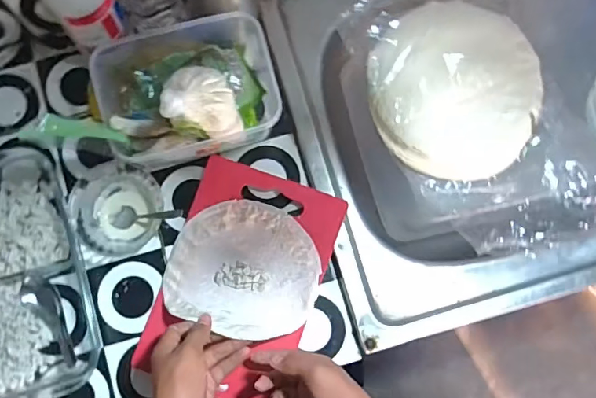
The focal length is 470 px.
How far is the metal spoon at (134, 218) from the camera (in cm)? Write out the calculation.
Opposite edges: (109, 217), (183, 217)
Physical size across the view ≈ 9.2 cm
Apparent size = 183 − 109 = 74 px
Depth = focal length × physical size ÷ apparent size = 470 × 9.2 ÷ 74 = 58.4 cm
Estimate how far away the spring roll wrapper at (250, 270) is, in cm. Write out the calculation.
Opposite edges: (164, 270), (322, 270)
Physical size across the view ≈ 18.7 cm
Apparent size = 322 − 164 = 158 px
Depth = focal length × physical size ÷ apparent size = 470 × 18.7 ÷ 158 = 55.6 cm
